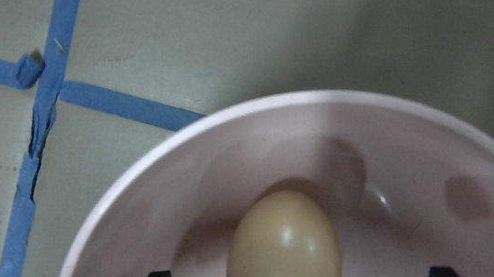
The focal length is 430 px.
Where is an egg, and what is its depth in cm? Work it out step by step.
Pixel: (285, 256)
Endpoints: (227, 269), (341, 269)
Size in pixels = 341 - 227 = 114 px
Actual size ≈ 4.3 cm
Distance from the camera = focal length · actual size / size in pixels = 430 · 4.3 / 114 = 16.2 cm
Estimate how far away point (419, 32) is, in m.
0.17
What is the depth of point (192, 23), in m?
0.17
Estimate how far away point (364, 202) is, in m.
0.17
